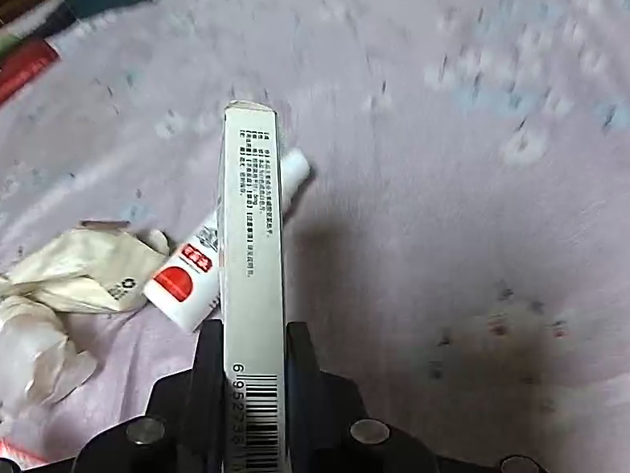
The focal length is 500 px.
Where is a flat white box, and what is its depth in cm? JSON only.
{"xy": [253, 296], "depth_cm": 10.7}
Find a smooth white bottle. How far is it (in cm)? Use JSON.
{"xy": [204, 263], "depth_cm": 20.9}
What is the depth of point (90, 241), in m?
0.227
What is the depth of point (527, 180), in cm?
19.1
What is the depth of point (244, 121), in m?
0.129
